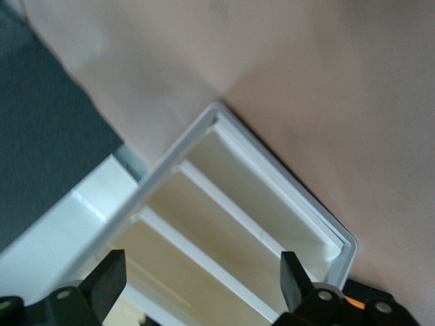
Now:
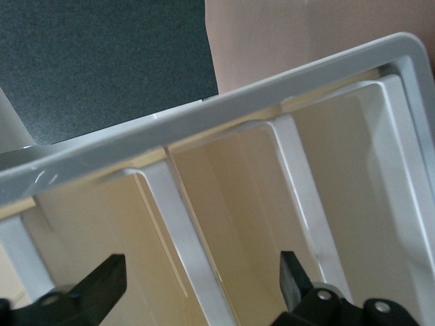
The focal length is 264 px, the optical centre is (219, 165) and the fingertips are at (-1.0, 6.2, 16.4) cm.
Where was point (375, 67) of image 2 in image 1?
[209, 121]
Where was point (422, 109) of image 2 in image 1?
[242, 137]
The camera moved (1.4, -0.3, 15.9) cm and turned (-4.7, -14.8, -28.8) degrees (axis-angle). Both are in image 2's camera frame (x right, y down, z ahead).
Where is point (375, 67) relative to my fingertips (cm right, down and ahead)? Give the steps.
Match in image 1: (209, 121)
Lens distortion: small
With the camera's turn undone = (209, 121) rotated by (4.7, 14.8, 28.8) degrees = (305, 115)
Disparity in x = 305 - 375 = -70 px
Pixels from centre = 305 - 219 = 86 px
Depth = (focal length * move right - pixels from centre * move ahead) / disparity = (264 * 1.4 - 86 * 15.9) / (-70) = (369.6 - 1367.4) / (-70) = -997.8 / (-70) = 14.3 cm
Right of the camera = (x - centre x) * depth / focal length = (375 - 219) * 14.3 / 264 = 8.5 cm
Down from the camera = (y - centre y) * depth / focal length = (67 - 165) * 14.3 / 264 = -5.3 cm
From the fingertips = (right, down, depth) - fingertips = (8.5, -5.3, 14.3) - (-1.0, 6.2, 16.4) = (9.5, -11.5, -2.1) cm
Between the fingers? no
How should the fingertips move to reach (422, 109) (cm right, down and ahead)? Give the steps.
Match in image 1: (242, 137)
Lens distortion: small
With the camera's turn undone = (242, 137) rotated by (4.7, 14.8, 28.8) degrees = (329, 147)
Disparity in x = 329 - 422 = -93 px
Pixels from centre = 329 - 219 = 110 px
Depth = (focal length * move right - pixels from centre * move ahead) / disparity = (264 * 1.4 - 110 * 15.9) / (-93) = (369.6 - 1749) / (-93) = -1379.4 / (-93) = 14.8 cm
Right of the camera = (x - centre x) * depth / focal length = (422 - 219) * 14.8 / 264 = 11.4 cm
Down from the camera = (y - centre y) * depth / focal length = (109 - 165) * 14.8 / 264 = -3.1 cm
From the fingertips = (right, down, depth) - fingertips = (11.4, -3.1, 14.8) - (-1.0, 6.2, 16.4) = (12.4, -9.3, -1.6) cm
Between the fingers? no
